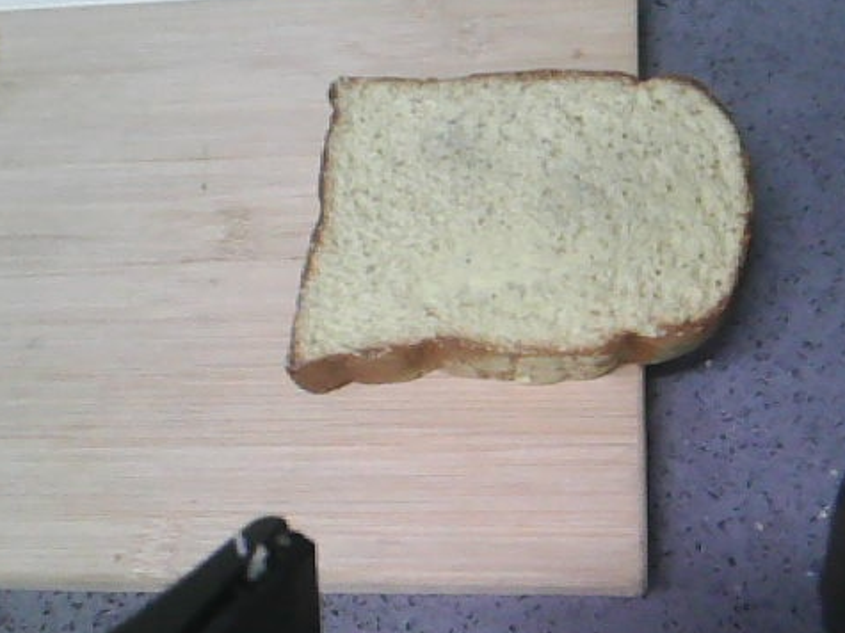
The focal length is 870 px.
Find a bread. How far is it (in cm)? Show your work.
Position in the image: (538, 228)
Edge pixels: (314, 235), (750, 219)
Size in pixels = sqrt((750 - 314)^2 + (235 - 219)^2) = 436 px
Real size ≈ 13.9 cm
Depth = focal length * real size / size in pixels = 870 * 13.9 / 436 = 27.7 cm
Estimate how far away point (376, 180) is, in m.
0.294
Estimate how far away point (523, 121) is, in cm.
29.8
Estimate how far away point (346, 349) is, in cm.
26.4
